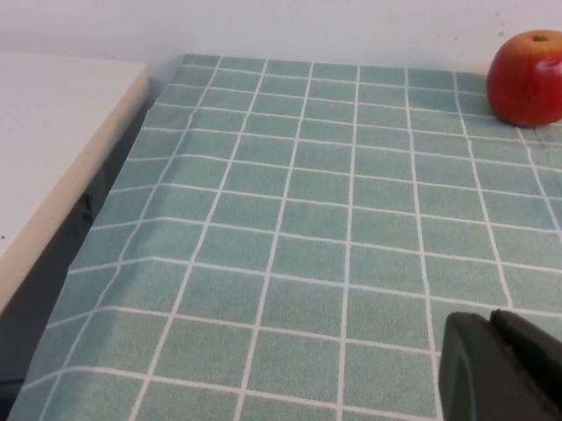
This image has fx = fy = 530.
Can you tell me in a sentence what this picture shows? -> It shows a mostly empty green surface with a grid of pale lines, with a red apple-like object at the far right corner and a dark gripper at the lower right.
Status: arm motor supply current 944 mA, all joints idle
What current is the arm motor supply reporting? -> 944 mA
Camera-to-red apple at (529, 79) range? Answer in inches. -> 18.9 inches
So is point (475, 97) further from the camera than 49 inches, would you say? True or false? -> False
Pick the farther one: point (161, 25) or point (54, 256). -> Point (161, 25)
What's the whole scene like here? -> A muted green surface marked with pale grid lines fills most of the view. A round red object that looks like an apple sits at the upper right, and a pale flat-topped object with a dark side runs along the left edge. Part of a dark gripper pokes in at the lower right.
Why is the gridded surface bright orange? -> It isn't orange; it's a muted green.
